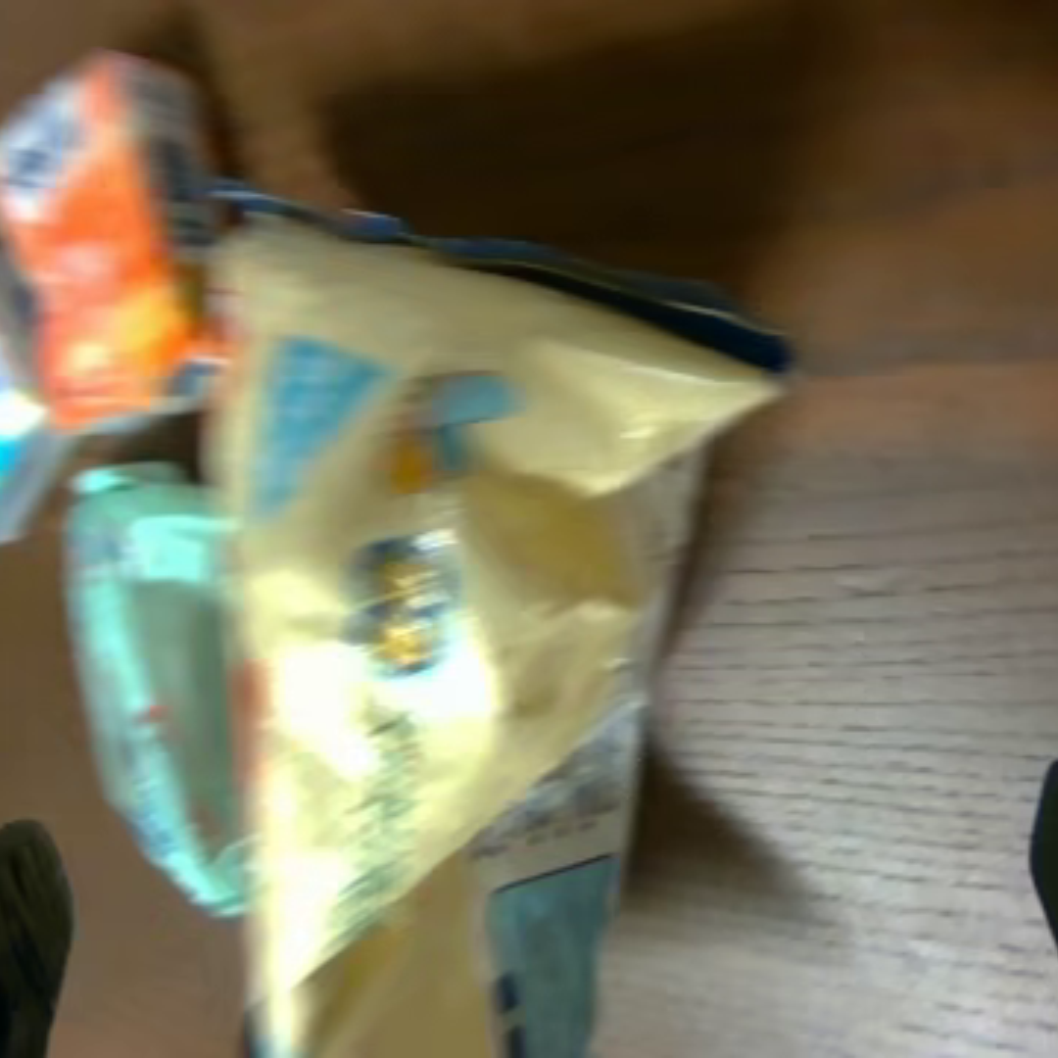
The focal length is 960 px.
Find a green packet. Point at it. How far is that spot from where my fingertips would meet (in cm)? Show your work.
Where the fingertips would meet: pixel (515, 875), depth ≈ 9.5 cm
Green packet: pixel (145, 530), depth ≈ 20.6 cm
Ahead = object depth − fingertip depth = 20.6 − 9.5 = 11.1 cm
Right of the fingertips ≈ -8.0 cm
Down from the fingertips ≈ -3.4 cm
Distance = √(ahead² + right² + down²) = √(11.1² + (-8.0)² + (-3.4)²) = 14.1 cm
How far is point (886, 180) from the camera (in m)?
0.157
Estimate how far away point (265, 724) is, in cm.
12.8
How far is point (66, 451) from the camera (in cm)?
27.2
